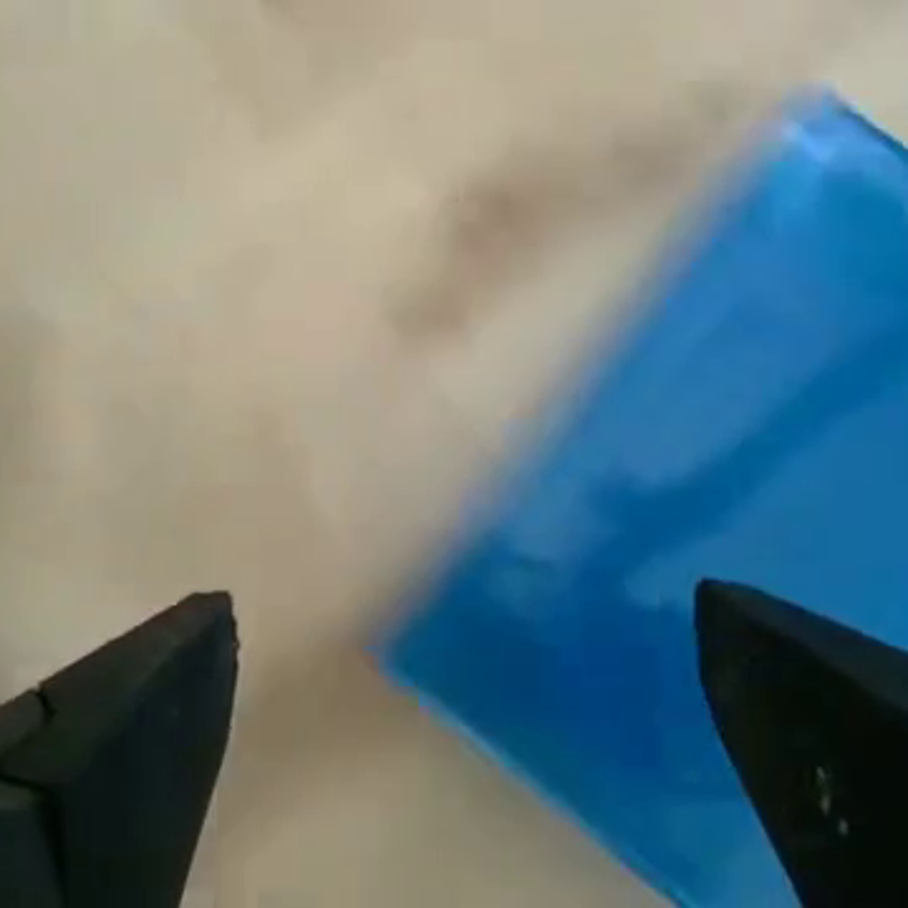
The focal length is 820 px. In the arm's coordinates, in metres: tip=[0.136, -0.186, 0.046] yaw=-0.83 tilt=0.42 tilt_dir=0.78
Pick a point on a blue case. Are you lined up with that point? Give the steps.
Blue case: at (873, 432)
Where the gripper would land: (439, 572)
Offset right in the picture ≈ 0.094 m
Offset up in the picture ≈ 0.030 m
Picture right, in the arm's axes = (cos(yaw), sin(yaw)) = (cos(-0.83), sin(-0.83)) = (0.675, -0.738)
Picture up, in the arm's axes = (-sin(yaw), cos(yaw)) = (0.738, 0.675)
Move = offset right × picture right + offset up × picture up = 0.094 × (0.675, -0.738) + 0.030 × (0.738, 0.675) = (0.086, -0.049) m
New position = tip + move = (0.136, -0.186) + (0.086, -0.049) = (0.222, -0.235) m
Distance to move = √(0.086² + (-0.049)²) = 0.099 m
Lined up (within 0.02 m)? 0.099 ≥ 0.02, so no
